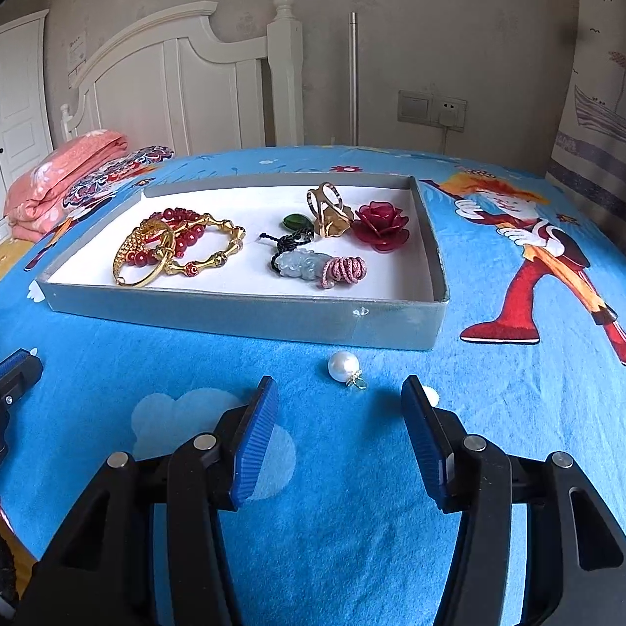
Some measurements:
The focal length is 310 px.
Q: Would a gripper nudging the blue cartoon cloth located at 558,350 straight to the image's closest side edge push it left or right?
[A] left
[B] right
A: [B]
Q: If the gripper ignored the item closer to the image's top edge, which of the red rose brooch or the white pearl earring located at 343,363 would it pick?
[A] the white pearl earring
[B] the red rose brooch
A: [A]
